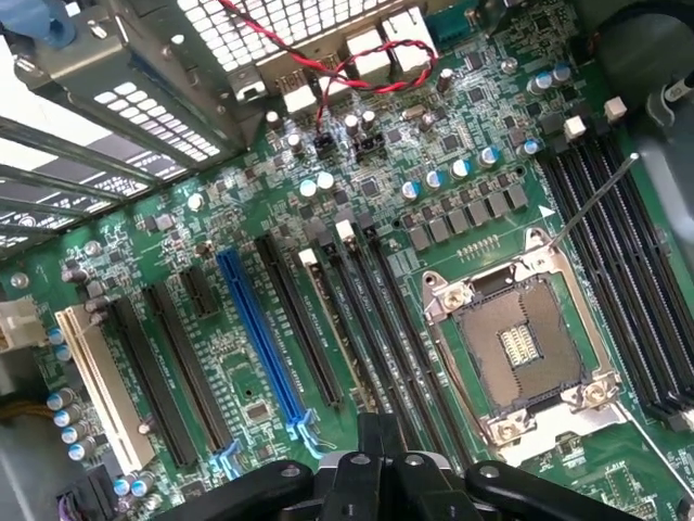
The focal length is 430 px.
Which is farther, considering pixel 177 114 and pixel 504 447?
pixel 504 447

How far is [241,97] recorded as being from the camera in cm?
18.8

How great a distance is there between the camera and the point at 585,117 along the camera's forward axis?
20.5 cm

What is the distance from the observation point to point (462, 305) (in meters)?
0.21

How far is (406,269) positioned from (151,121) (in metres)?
0.13

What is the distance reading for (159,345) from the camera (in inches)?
8.58

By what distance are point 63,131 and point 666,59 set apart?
0.23 meters

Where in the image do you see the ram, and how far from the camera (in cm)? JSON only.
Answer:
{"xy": [330, 315], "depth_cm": 21.5}

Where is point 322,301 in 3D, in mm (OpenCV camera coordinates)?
(-12, 18, 214)

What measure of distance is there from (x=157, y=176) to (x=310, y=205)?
0.07 m

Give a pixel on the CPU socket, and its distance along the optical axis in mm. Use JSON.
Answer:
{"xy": [522, 348], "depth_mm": 214}

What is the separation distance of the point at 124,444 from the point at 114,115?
0.511ft

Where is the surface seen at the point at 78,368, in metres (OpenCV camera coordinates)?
(-0.129, 0.050, 0.204)

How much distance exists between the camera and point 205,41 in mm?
152

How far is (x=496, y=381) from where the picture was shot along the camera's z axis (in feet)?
0.70

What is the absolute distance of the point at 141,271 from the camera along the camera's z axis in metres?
0.22

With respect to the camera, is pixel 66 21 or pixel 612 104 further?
pixel 612 104

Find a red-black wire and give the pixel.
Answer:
(359,83)

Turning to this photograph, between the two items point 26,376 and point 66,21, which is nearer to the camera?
point 66,21

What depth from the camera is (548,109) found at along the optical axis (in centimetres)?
21.1
